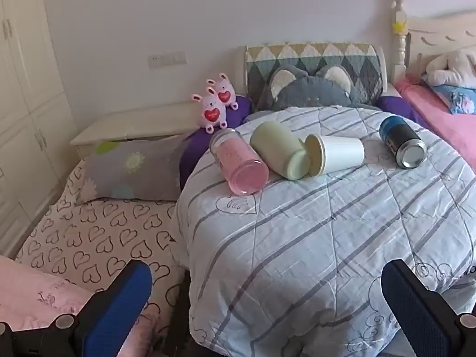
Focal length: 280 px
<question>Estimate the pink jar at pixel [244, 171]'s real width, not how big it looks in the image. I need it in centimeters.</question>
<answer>6.3 centimeters</answer>
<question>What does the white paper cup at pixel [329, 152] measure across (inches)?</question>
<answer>2.3 inches</answer>
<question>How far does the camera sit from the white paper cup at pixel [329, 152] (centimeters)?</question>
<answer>44.7 centimeters</answer>
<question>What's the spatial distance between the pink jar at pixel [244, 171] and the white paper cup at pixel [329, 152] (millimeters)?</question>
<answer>142 millimeters</answer>
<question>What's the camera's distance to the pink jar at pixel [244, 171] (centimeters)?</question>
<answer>43.2 centimeters</answer>
